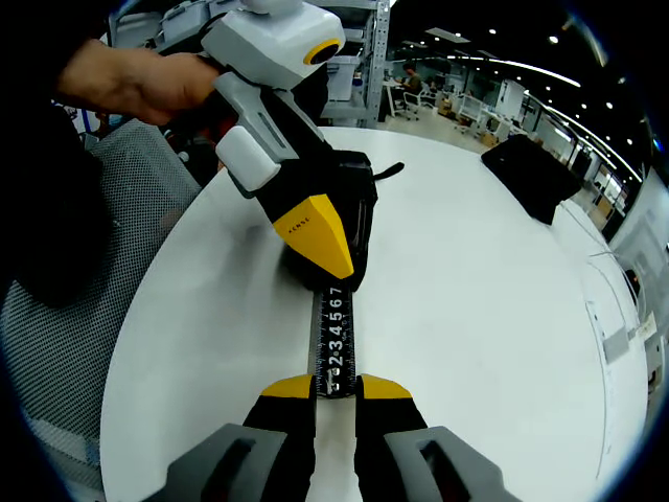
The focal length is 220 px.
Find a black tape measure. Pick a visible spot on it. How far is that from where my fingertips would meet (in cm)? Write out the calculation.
Where the fingertips would meet: pixel (343, 366), depth ~ 12.5 cm
Black tape measure: pixel (332, 323), depth ~ 12.9 cm
Forward = object depth - fingertip depth = 12.9 - 12.5 = 0.4 cm
Right of the fingertips ~ -0.7 cm
Down from the fingertips ~ -2.7 cm
Total distance = sqrt(forward**2 + right**2 + down**2) = sqrt(0.4**2 + (-0.7)**2 + (-2.7)**2) = 2.8 cm
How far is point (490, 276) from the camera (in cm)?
19.1
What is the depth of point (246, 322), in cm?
15.3
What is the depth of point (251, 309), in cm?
16.1
